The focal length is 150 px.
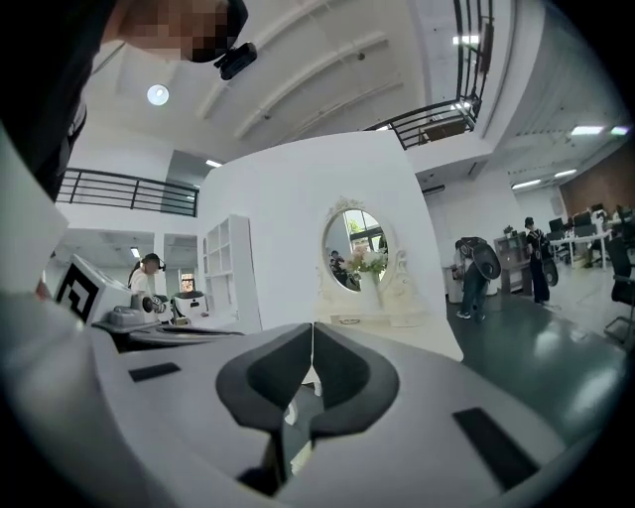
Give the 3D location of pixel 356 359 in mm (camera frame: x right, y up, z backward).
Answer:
(21, -58, -68)

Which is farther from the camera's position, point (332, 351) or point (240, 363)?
point (332, 351)

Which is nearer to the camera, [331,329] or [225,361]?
[225,361]

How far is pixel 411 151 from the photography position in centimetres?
199.6

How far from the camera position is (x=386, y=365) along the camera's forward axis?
5.8 centimetres

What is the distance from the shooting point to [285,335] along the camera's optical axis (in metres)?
0.09

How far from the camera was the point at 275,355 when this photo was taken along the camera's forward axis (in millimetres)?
73

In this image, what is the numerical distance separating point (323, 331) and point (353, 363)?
0.03 m

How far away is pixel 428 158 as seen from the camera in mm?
1876

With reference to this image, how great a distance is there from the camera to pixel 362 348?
0.07m

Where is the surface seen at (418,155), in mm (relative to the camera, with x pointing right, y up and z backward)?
(1656, 1581, -1951)

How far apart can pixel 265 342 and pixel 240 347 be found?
0.01m

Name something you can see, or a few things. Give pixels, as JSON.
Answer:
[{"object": "oval mirror", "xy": [354, 239]}]

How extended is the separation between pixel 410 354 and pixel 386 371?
0.063ft

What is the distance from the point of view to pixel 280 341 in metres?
0.08

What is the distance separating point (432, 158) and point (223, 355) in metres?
3.03

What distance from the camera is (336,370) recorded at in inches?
3.10
